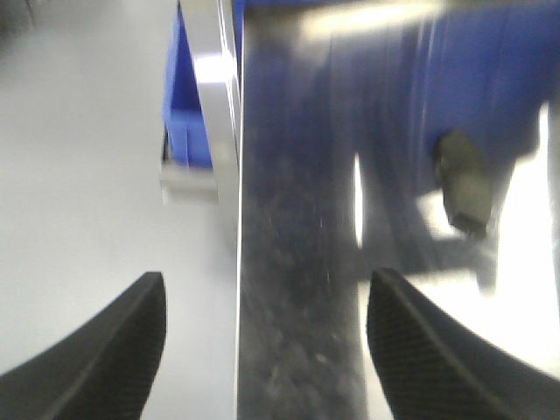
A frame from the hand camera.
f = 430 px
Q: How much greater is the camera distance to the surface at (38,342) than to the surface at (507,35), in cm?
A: Looks like 58.4 cm.
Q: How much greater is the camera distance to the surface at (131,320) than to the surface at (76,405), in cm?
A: Looks like 2.7 cm.
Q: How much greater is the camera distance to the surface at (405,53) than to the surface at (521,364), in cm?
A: Looks like 42.0 cm.
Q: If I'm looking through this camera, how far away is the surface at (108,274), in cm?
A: Around 121.2 cm.
